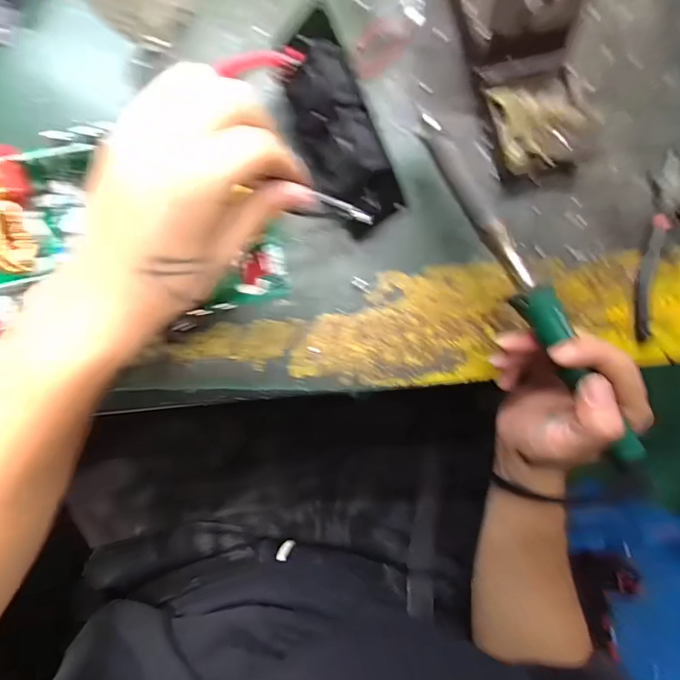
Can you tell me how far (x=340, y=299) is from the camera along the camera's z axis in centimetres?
31.3

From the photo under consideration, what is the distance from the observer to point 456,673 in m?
0.33

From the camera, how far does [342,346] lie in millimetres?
313

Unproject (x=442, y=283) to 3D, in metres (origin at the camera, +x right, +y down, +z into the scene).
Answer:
(0.080, -0.044, 0.324)

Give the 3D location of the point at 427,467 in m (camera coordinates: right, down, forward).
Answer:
(0.098, 0.143, 0.465)

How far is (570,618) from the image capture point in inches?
13.22

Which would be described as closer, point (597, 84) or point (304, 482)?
point (597, 84)

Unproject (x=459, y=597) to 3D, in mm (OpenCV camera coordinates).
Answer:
(118, 254, 411)

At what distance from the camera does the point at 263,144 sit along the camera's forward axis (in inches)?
7.85

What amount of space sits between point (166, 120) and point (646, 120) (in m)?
0.38

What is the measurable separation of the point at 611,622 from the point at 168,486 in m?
1.23

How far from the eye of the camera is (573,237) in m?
0.33

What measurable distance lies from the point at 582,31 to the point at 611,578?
45.72 inches

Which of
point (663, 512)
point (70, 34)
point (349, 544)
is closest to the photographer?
point (70, 34)

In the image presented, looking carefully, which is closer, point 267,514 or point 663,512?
point 267,514

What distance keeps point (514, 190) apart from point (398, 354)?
0.515ft

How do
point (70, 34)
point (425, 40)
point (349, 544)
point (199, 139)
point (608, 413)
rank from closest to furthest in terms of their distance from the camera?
point (199, 139) → point (608, 413) → point (70, 34) → point (425, 40) → point (349, 544)

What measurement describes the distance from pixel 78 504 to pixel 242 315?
0.26 m

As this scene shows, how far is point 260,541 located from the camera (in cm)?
38.4

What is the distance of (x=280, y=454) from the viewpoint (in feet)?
1.45

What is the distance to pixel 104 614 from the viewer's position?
32.2 cm

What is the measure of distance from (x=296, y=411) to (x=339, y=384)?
161 mm
